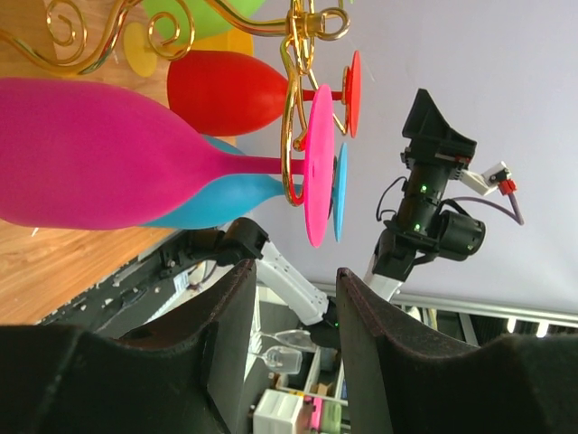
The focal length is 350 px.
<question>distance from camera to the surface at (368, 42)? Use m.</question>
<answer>0.778 m</answer>
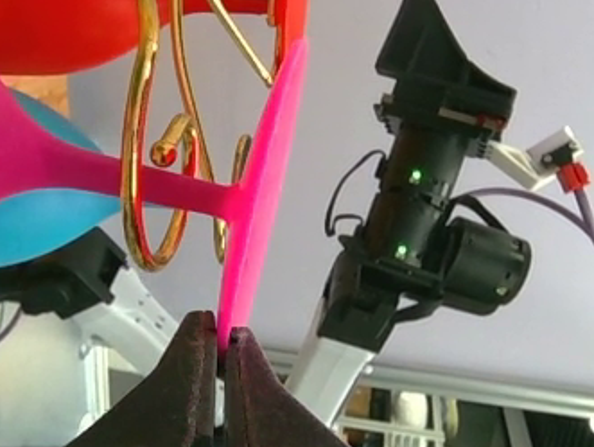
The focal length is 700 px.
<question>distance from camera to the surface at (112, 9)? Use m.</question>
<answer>0.311 m</answer>
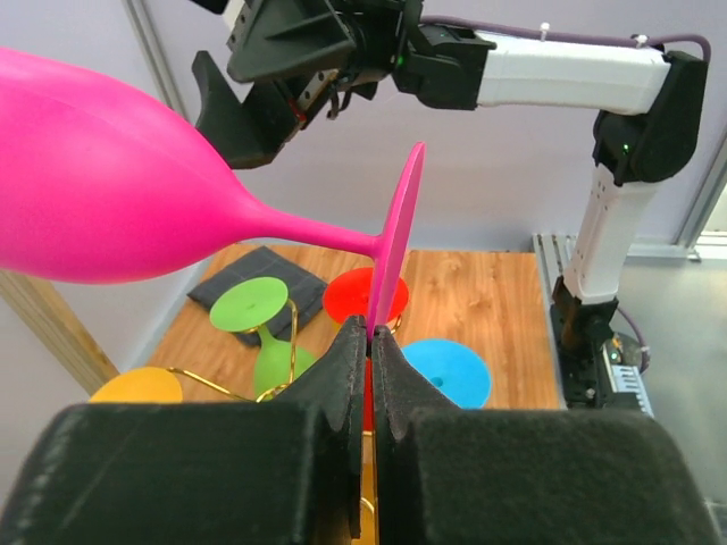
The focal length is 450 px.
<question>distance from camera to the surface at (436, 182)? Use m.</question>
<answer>0.914 m</answer>
